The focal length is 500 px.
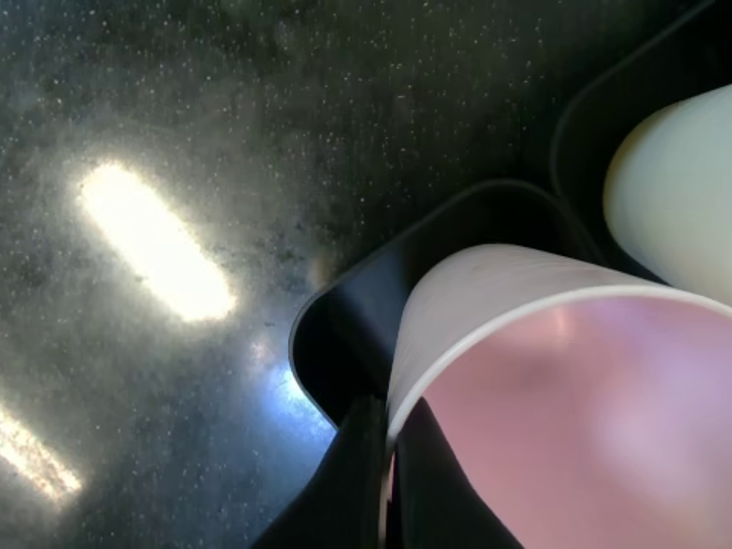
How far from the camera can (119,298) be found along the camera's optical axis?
173mm

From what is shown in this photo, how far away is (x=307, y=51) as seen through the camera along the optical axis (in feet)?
0.531

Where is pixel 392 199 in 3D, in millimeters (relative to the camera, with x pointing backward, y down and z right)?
(-175, -27, 9)

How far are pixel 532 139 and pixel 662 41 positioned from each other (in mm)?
56

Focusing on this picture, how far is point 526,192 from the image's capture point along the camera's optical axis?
0.176 metres

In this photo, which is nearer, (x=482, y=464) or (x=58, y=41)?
(x=482, y=464)

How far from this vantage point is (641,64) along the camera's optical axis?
0.174 m

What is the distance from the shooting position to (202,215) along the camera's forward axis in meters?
0.170

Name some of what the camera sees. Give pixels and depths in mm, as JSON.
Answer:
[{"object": "pale pink plastic cup", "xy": [601, 412], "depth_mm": 133}]

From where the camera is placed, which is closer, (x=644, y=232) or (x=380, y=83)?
(x=644, y=232)

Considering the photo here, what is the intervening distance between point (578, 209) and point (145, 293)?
15.9 cm

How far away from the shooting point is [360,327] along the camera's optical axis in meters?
0.183

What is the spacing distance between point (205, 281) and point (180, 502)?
9.0cm

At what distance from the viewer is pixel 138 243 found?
0.559 feet

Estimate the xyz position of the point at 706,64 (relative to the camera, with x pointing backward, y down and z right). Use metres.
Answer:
(-0.177, -0.075, 0.122)

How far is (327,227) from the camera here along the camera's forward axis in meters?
0.175

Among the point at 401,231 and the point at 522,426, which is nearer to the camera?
the point at 522,426
